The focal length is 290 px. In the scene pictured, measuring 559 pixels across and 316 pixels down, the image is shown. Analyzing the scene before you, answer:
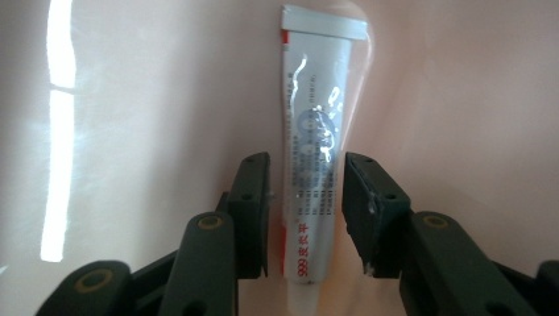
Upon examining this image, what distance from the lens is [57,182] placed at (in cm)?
9.9

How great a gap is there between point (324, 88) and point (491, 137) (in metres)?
0.14

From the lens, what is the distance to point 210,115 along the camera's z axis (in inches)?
4.52

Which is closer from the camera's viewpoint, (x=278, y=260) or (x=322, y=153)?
(x=322, y=153)

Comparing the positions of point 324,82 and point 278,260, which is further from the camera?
point 278,260

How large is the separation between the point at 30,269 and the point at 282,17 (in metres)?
0.13

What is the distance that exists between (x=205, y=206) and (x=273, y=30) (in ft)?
0.26

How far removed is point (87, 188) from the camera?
103mm

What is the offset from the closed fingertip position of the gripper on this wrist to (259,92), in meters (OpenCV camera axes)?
(-0.018, -0.035, 0.007)

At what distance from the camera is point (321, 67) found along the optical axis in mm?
97

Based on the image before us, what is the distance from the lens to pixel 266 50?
118mm

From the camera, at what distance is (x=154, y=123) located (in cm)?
10.7

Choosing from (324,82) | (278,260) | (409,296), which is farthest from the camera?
(278,260)

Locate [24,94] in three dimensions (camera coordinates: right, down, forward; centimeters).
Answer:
(-8.1, -2.0, 9.0)

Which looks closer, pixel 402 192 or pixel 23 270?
pixel 402 192

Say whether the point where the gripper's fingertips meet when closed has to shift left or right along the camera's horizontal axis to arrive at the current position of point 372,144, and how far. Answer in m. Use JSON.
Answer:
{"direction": "right", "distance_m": 0.039}

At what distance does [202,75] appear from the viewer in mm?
111

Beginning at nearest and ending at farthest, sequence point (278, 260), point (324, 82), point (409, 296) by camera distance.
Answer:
point (409, 296)
point (324, 82)
point (278, 260)

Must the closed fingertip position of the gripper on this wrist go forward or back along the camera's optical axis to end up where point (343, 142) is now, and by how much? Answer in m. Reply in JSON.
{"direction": "forward", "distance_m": 0.028}

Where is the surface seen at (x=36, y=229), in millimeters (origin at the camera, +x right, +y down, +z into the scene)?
(-85, 25, 99)

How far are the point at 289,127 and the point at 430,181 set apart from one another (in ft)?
0.38

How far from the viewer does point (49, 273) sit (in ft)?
0.34

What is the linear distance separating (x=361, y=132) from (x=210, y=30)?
8.5 centimetres

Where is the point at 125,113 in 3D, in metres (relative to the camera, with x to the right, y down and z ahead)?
(-0.056, -0.016, 0.103)

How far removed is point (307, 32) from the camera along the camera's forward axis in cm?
11.6

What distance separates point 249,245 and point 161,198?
0.06 meters

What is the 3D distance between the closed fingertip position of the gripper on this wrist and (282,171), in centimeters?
0.9
